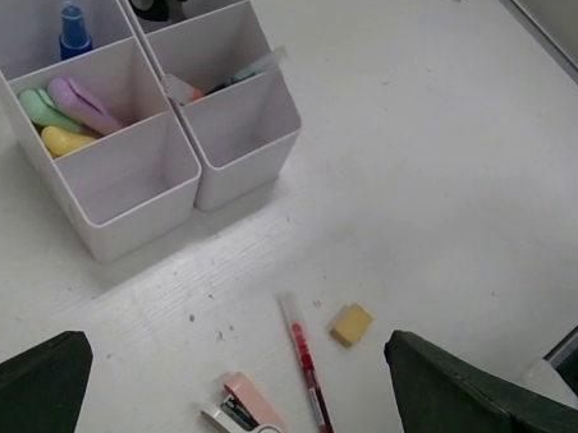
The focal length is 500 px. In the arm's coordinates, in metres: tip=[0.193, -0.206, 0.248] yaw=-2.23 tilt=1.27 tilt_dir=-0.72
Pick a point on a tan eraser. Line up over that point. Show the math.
Tan eraser: at (352, 323)
Going straight down, the gripper lands at: (185, 426)
Gap right in the image ≈ 0.134 m
Gap up in the image ≈ 0.085 m
Image right, in the arm's axes = (cos(yaw), sin(yaw)) = (cos(-2.23), sin(-2.23)) = (-0.612, -0.790)
Image up, in the arm's axes = (-sin(yaw), cos(yaw)) = (0.790, -0.612)
Move = gap right × image right + gap up × image up = 0.134 × (-0.612, -0.790) + 0.085 × (0.790, -0.612) = (-0.015, -0.158) m
Goal = tip + move = (0.193, -0.206) + (-0.015, -0.158) = (0.178, -0.364) m
Distance to move = √((-0.015)² + (-0.158)²) = 0.159 m
Lined up to begin with (within 0.02 m)? 0.159 ≥ 0.02, so no
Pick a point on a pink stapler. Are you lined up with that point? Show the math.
Pink stapler: at (244, 417)
Going straight down, the gripper lands at: (185, 426)
Gap right in the image ≈ 0.041 m
Gap up in the image ≈ 0.005 m
Image right, in the arm's axes = (cos(yaw), sin(yaw)) = (cos(-2.23), sin(-2.23)) = (-0.612, -0.790)
Image up, in the arm's axes = (-sin(yaw), cos(yaw)) = (0.790, -0.612)
Move = gap right × image right + gap up × image up = 0.041 × (-0.612, -0.790) + 0.005 × (0.790, -0.612) = (-0.021, -0.035) m
Goal = tip + move = (0.193, -0.206) + (-0.021, -0.035) = (0.172, -0.241) m
Distance to move = √((-0.021)² + (-0.035)²) = 0.041 m
Lined up (within 0.02 m)? 0.041 ≥ 0.02, so no
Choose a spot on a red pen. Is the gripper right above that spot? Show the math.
Red pen: at (287, 299)
Going straight down, the gripper lands at: (185, 426)
Gap right in the image ≈ 0.081 m
Gap up in the image ≈ 0.107 m
Image right, in the arm's axes = (cos(yaw), sin(yaw)) = (cos(-2.23), sin(-2.23)) = (-0.612, -0.790)
Image up, in the arm's axes = (-sin(yaw), cos(yaw)) = (0.790, -0.612)
Move = gap right × image right + gap up × image up = 0.081 × (-0.612, -0.790) + 0.107 × (0.790, -0.612) = (0.035, -0.129) m
Goal = tip + move = (0.193, -0.206) + (0.035, -0.129) = (0.228, -0.335) m
Distance to move = √(0.035² + (-0.129)²) = 0.134 m
Lined up (within 0.02 m)? 0.134 ≥ 0.02, so no
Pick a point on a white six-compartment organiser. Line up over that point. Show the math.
White six-compartment organiser: at (124, 189)
Going straight down, the gripper lands at: (185, 426)
Gap right in the image ≈ -0.061 m
Gap up in the image ≈ 0.184 m
Image right, in the arm's axes = (cos(yaw), sin(yaw)) = (cos(-2.23), sin(-2.23)) = (-0.612, -0.790)
Image up, in the arm's axes = (-sin(yaw), cos(yaw)) = (0.790, -0.612)
Move = gap right × image right + gap up × image up = -0.061 × (-0.612, -0.790) + 0.184 × (0.790, -0.612) = (0.183, -0.064) m
Goal = tip + move = (0.193, -0.206) + (0.183, -0.064) = (0.376, -0.270) m
Distance to move = √(0.183² + (-0.064)²) = 0.194 m
Lined up to begin with (within 0.02 m)? 0.194 ≥ 0.02, so no
